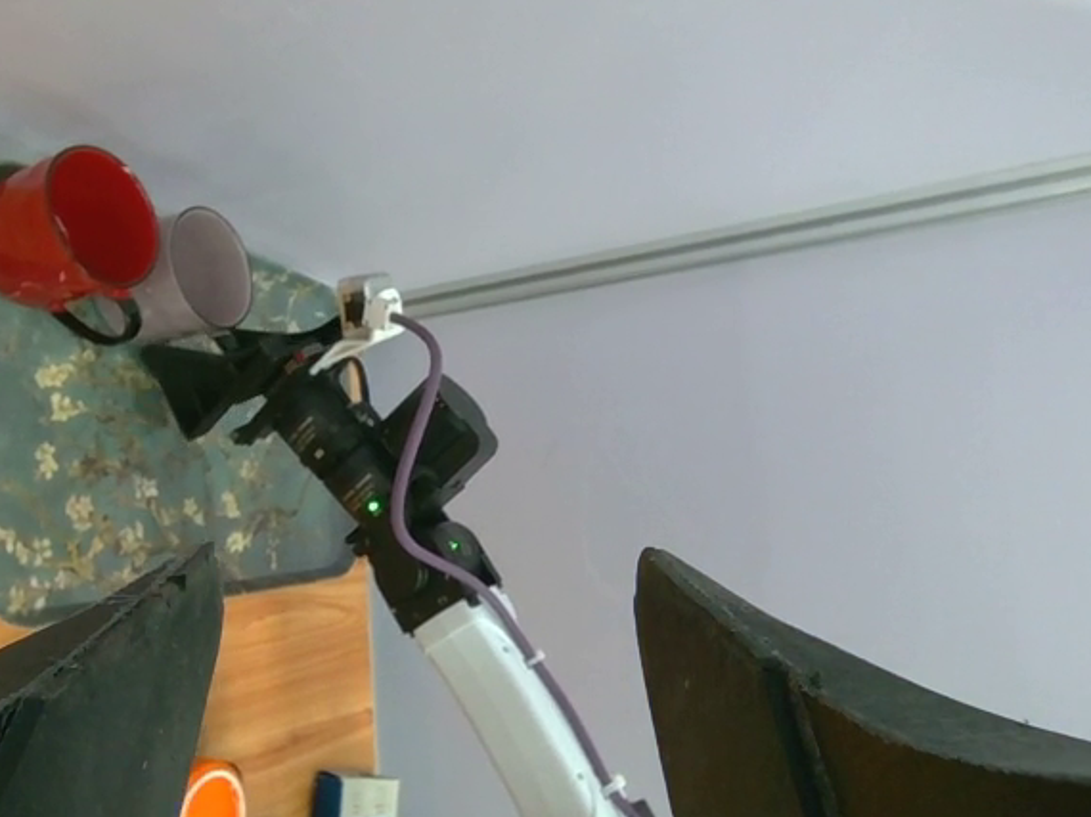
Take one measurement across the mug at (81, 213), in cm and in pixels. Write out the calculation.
True size ≈ 11.0 cm
Edges: (34, 307), (112, 155)
Apparent size = √((112 − 34)² + (307 − 155)²) = 171 px
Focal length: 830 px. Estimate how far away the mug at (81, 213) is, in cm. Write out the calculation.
Depth = focal length × true size / apparent size = 830 × 11.0 / 171 = 53.4 cm
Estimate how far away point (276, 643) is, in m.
0.775
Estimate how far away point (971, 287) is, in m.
0.761
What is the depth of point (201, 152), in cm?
62.3
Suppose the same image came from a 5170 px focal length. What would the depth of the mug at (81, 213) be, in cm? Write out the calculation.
Depth = focal length × true size / apparent size = 5170 × 11.0 / 171 = 332.6 cm
